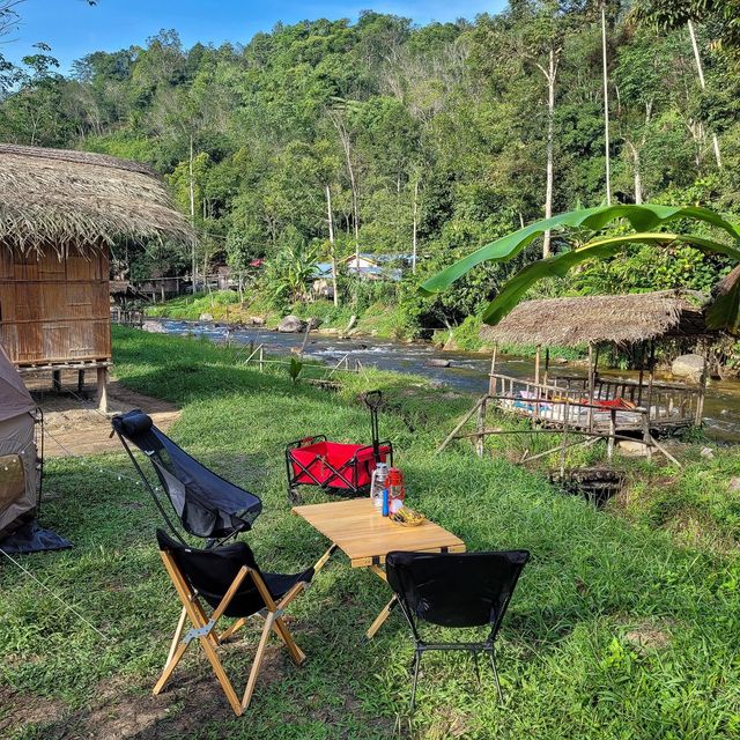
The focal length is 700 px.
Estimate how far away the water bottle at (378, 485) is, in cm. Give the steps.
Edge pixels: (385, 463), (377, 508)
Physical span ≈ 30.2 cm
Apparent span = √((385 − 377)² + (508 − 463)²) = 46 px
Depth = focal length × physical span / apparent span = 700 × 30.2 / 46 = 459.6 cm
